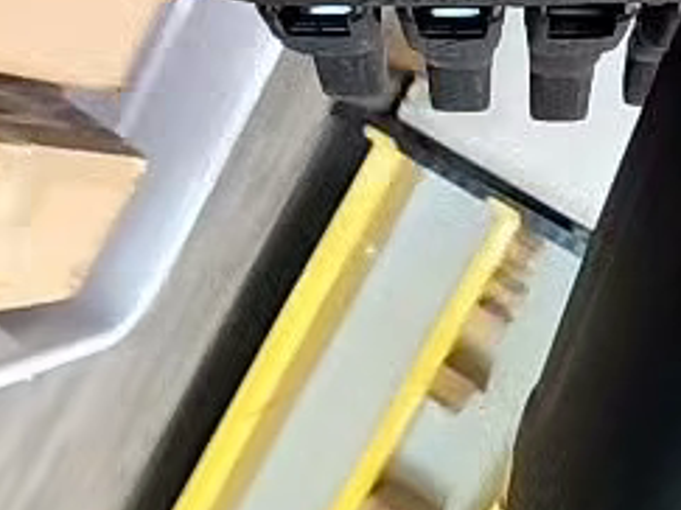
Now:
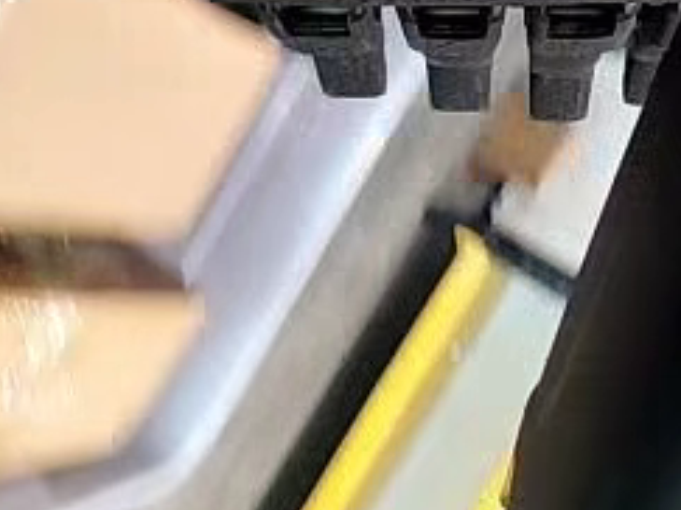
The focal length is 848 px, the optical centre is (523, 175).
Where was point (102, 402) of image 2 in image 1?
[56, 254]
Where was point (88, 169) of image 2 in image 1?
[32, 25]
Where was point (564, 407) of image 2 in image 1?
on the gripper
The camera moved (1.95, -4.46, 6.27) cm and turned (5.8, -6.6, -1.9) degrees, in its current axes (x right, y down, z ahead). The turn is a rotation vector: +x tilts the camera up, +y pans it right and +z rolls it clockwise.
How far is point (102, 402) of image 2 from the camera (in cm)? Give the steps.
Match in image 1: (56, 254)
Lens distortion: small
Corrected for the turn = (56, 254) rotated by (-5.8, 6.6, 1.9) degrees = (167, 322)
Shift in y = 322 − 402 = -80 px
Pixels from centre = 322 − 175 = 147 px
Depth = (focal length × move down − pixels from centre × move ahead) / shift = (848 × (-4.46) − 147 × 6.27) / (-80) = (-3782.08 − 921.69) / (-80) = -4703.77 / (-80) = 58.8 cm
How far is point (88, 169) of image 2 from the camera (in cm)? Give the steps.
Match in image 1: (32, 25)
Lens distortion: small
Corrected for the turn = (32, 25) rotated by (-5.8, 6.6, 1.9) degrees = (164, 105)
Shift in x = 164 − 88 = 76 px
Pixels from centre = 164 − 523 = -359 px
Depth = (focal length × move right − pixels from centre × move ahead) / shift = (848 × 1.95 − (-359) × 6.27) / 76 = (1653.6 − (-2250.93)) / 76 = 3904.53 / 76 = 51.4 cm
